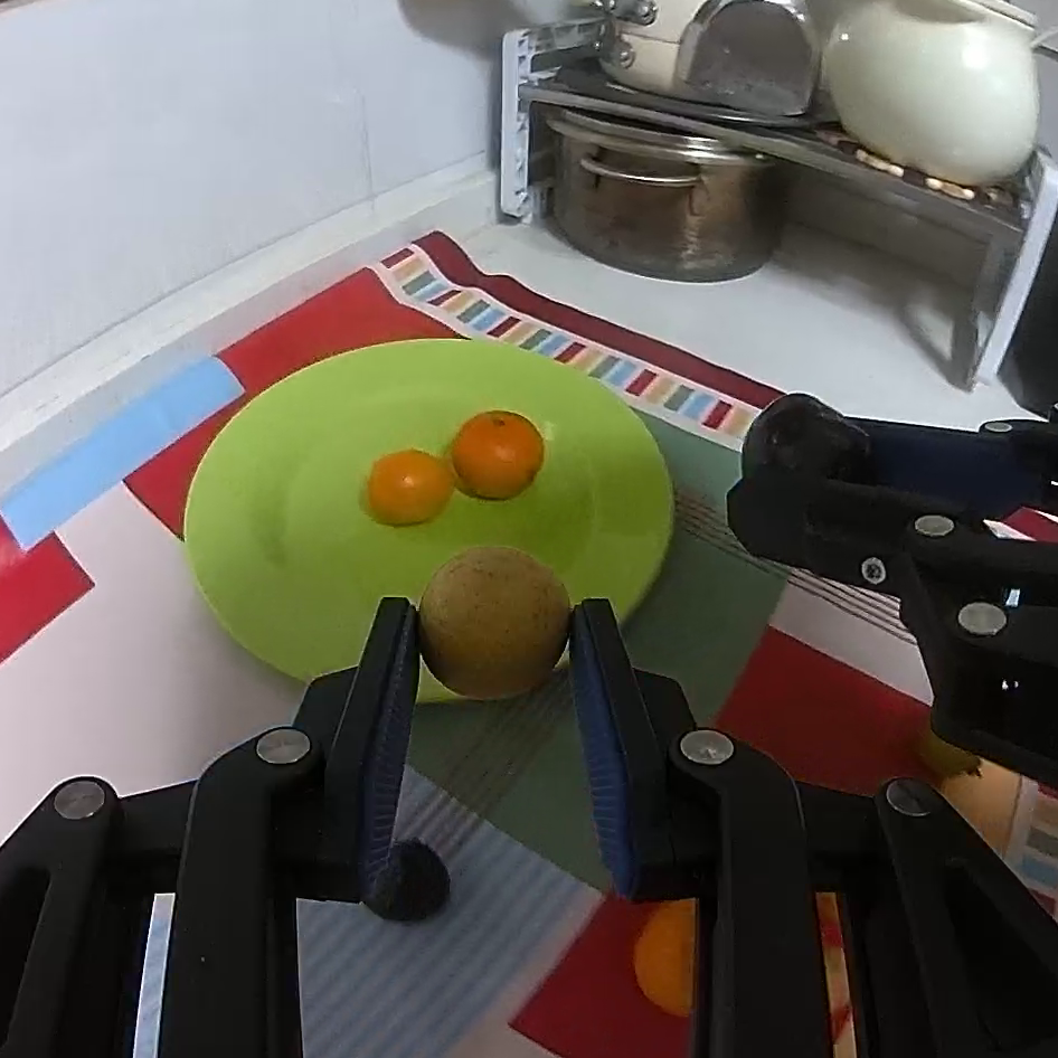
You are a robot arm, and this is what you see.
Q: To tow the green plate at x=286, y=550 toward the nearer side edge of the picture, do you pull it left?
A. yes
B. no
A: A
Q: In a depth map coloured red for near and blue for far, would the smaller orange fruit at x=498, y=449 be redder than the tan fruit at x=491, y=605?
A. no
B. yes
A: A
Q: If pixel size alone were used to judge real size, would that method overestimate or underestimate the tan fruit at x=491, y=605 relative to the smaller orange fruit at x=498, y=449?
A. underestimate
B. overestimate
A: B
